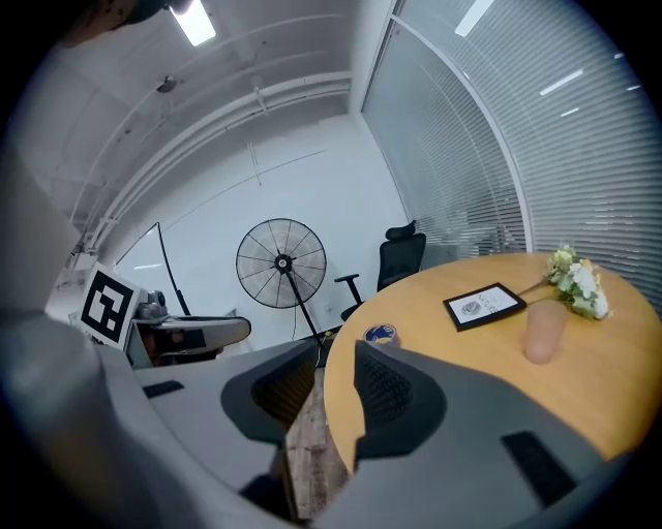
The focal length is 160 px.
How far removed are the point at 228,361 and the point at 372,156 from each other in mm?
2011

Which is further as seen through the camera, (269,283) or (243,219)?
(243,219)

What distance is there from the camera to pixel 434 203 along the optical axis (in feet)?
3.402

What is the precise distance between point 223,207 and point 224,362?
2.160m

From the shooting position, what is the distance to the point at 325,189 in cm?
162.7

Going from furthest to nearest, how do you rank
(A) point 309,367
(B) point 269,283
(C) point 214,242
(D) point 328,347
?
(C) point 214,242
(D) point 328,347
(B) point 269,283
(A) point 309,367

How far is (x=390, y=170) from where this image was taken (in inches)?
55.82

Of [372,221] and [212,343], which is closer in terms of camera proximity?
[212,343]

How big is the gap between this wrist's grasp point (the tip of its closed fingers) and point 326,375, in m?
0.332

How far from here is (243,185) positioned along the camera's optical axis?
5.252 feet

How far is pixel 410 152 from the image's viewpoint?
1032mm

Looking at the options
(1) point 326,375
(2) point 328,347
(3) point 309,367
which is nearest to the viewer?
(3) point 309,367

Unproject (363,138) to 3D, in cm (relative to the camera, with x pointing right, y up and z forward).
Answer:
(34.0, 147.6, 154.0)

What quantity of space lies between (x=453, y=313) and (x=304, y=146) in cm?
208.2

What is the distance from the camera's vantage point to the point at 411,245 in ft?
4.083

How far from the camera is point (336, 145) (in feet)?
5.174

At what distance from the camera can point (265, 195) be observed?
162.4cm

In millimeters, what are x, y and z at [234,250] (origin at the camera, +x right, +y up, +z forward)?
(-1200, 156, 1673)

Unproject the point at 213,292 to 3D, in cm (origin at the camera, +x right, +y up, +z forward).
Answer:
(-157.2, -38.2, 171.0)

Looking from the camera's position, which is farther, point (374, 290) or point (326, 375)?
point (374, 290)

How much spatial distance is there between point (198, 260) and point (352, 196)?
2.103 meters

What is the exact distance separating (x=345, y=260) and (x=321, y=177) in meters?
0.985

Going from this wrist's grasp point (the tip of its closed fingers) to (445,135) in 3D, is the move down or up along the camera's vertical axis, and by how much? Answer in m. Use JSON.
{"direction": "up", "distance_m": 0.829}

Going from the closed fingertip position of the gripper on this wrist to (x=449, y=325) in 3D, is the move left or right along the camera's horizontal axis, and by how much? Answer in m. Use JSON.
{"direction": "right", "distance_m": 0.314}

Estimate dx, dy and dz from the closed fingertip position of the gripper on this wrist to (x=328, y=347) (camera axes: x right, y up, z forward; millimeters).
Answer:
(-59, -825, 1402)

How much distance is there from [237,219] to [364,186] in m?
1.519

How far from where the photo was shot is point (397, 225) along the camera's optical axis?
62.53 inches
